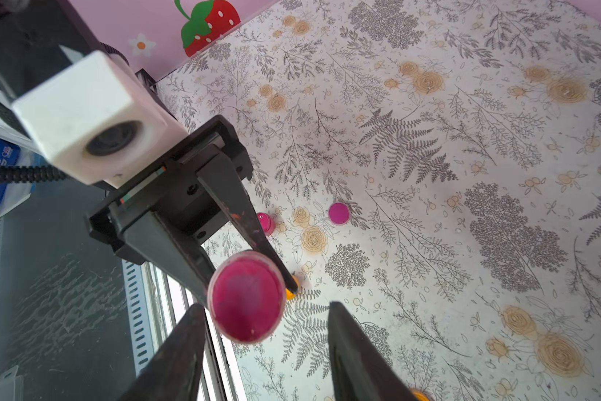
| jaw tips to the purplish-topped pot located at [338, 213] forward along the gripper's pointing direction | 25.4 cm |
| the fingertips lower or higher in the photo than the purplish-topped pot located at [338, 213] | lower |
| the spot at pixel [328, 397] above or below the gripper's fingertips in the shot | below |
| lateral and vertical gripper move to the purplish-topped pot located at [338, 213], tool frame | 11.2 cm right; 12.3 cm down |
